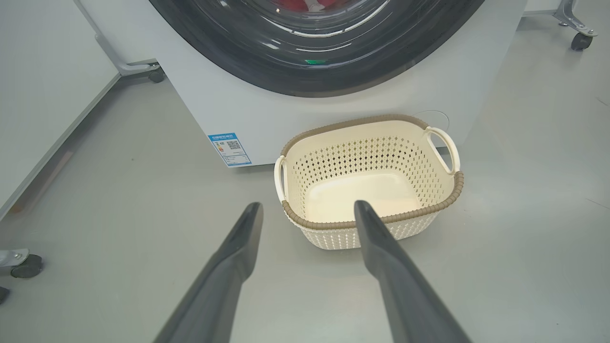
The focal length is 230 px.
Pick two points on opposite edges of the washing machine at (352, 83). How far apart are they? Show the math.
True size ≈ 57.0 cm
Endpoints: (172, 83), (492, 83)
Apparent size = 492 − 172 = 320 px
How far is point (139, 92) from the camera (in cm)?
94.2
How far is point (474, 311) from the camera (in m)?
0.341
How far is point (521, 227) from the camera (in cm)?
40.7
